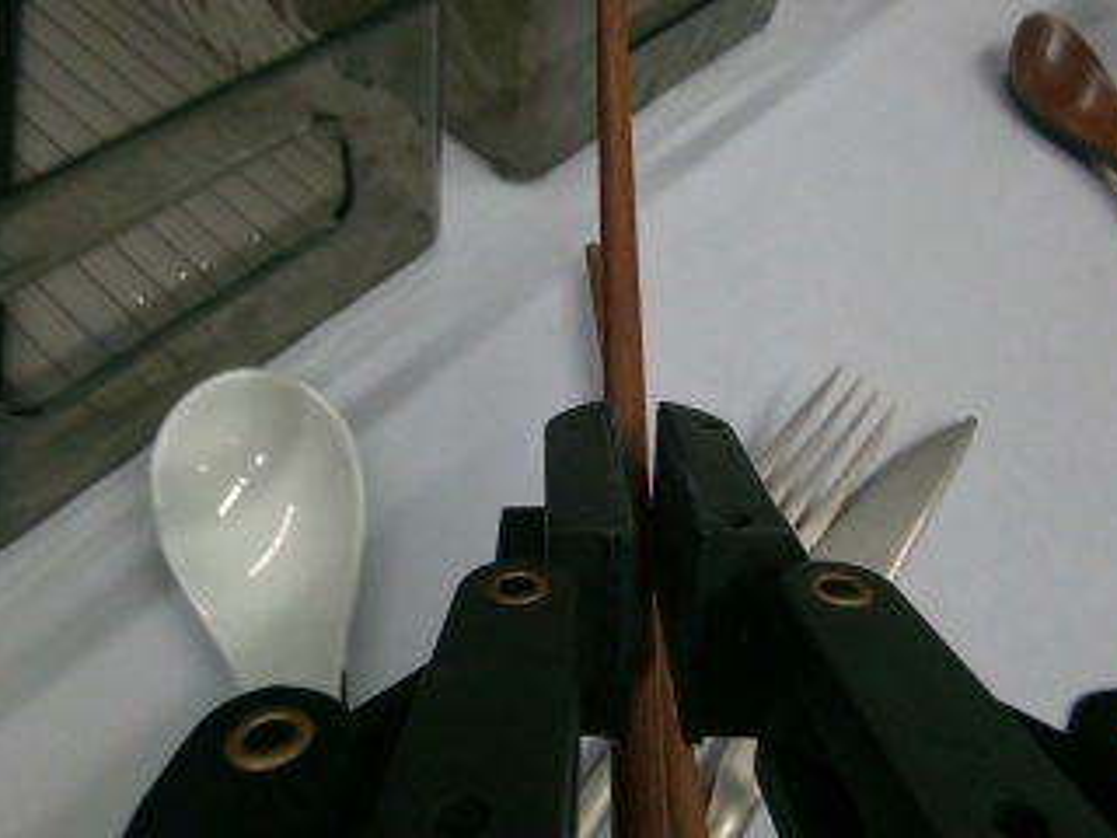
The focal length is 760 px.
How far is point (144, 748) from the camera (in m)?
0.14
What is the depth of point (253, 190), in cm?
21.6
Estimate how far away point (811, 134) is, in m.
0.27
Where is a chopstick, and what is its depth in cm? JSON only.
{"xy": [654, 769], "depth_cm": 8.0}
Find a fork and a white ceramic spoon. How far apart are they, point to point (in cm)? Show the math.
Fork: pixel (808, 476), depth: about 19.5 cm
White ceramic spoon: pixel (253, 469), depth: about 16.2 cm
Difference in the image plane: about 13.0 cm
Depth difference = 19.5 - 16.2 = 3.3 cm
Straight-line distance = sqrt(difference in the image plane^2 + depth difference^2) = sqrt(13.0^2 + 3.3^2) = 13.4 cm
